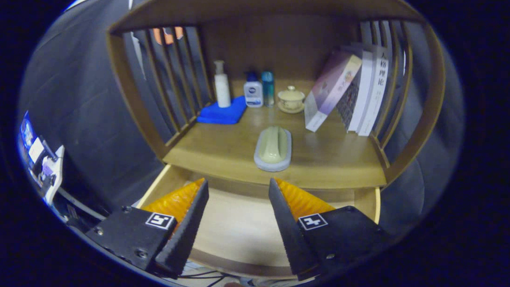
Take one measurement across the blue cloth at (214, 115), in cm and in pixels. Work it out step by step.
Real span ≈ 16.7 cm
Endpoints: (196, 120), (246, 108)
Apparent span = √((246 - 196)² + (120 - 108)²) = 51 px
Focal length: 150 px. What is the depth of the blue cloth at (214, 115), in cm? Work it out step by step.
Distance = focal length · real span / apparent span = 150 · 16.7 / 51 = 49.1 cm
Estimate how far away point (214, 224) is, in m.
0.278
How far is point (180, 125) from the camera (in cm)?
42.9
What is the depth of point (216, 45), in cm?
45.3
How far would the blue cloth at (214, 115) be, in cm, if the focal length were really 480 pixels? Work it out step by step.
Distance = focal length · real span / apparent span = 480 · 16.7 / 51 = 157.2 cm
